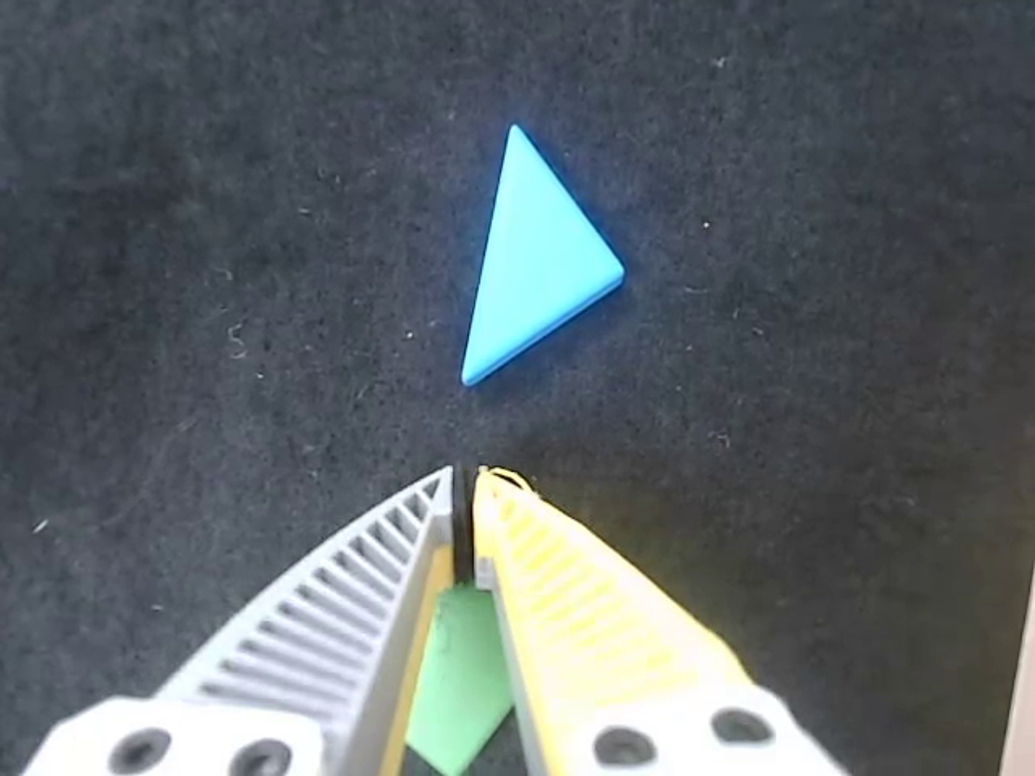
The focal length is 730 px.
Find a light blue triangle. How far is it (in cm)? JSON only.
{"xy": [534, 257], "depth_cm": 12.6}
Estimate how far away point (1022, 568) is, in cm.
12.4
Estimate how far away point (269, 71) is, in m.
0.14
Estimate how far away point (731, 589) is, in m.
0.13
